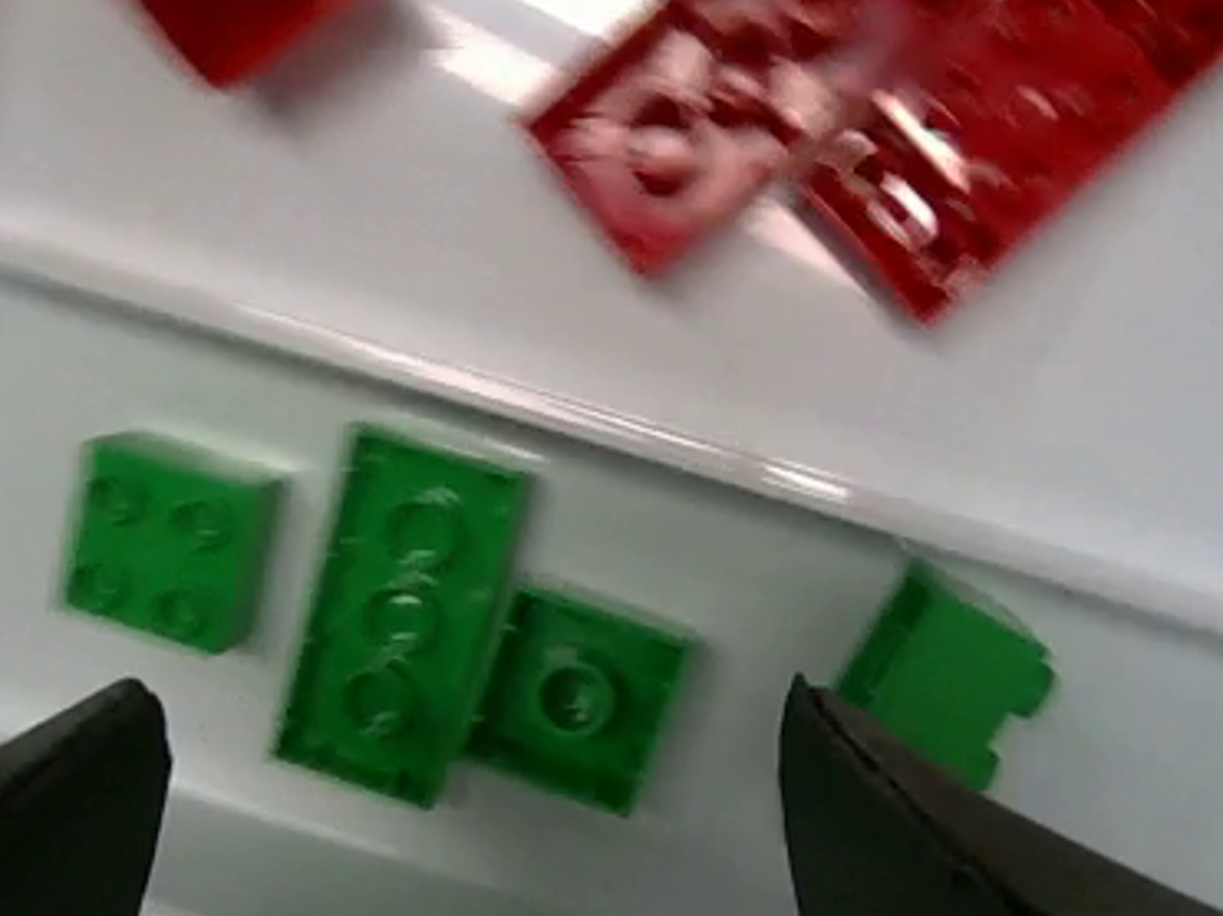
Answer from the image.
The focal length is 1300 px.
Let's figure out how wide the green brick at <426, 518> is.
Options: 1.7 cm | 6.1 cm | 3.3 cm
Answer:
3.3 cm
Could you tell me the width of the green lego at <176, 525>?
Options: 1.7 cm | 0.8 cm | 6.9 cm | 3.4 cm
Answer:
3.4 cm
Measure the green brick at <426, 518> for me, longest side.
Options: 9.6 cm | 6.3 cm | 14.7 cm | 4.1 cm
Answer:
6.3 cm
